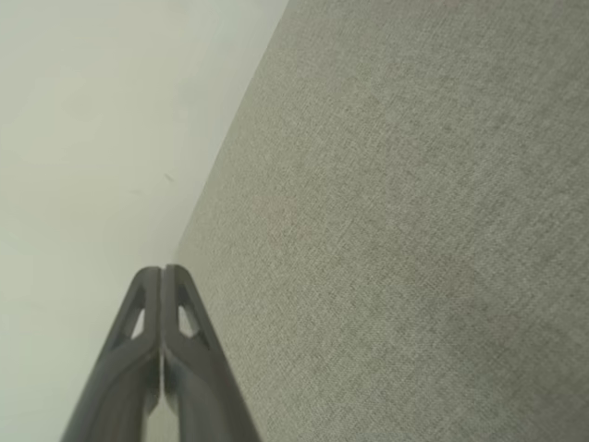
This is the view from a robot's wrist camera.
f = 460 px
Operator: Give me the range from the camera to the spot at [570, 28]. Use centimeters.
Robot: about 17.9 cm
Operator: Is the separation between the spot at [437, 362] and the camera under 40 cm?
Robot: yes
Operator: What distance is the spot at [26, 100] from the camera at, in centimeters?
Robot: about 49.9 cm
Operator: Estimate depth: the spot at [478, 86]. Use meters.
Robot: about 0.203 m
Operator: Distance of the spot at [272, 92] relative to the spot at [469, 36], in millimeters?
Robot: about 207 mm
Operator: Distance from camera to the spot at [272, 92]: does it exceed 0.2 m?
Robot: yes
